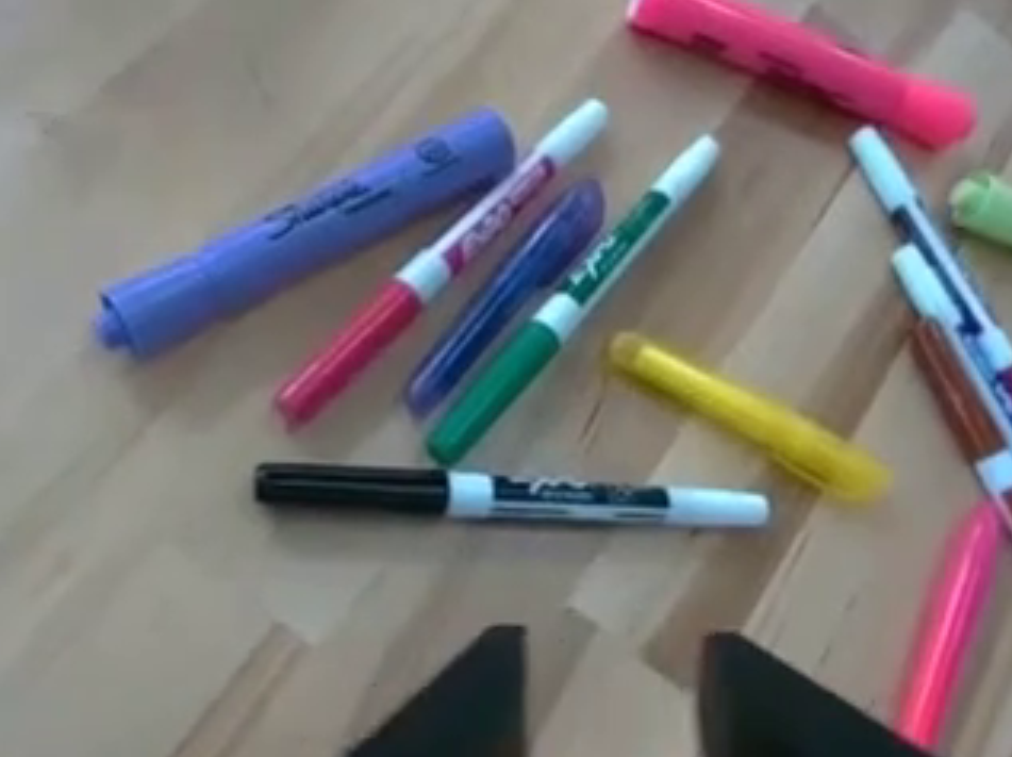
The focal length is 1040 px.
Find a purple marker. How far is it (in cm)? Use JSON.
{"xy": [448, 164], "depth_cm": 27.8}
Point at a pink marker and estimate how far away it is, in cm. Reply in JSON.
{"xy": [691, 14], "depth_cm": 31.9}
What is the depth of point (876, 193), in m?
0.337
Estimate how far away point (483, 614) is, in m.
0.262
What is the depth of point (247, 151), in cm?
27.7
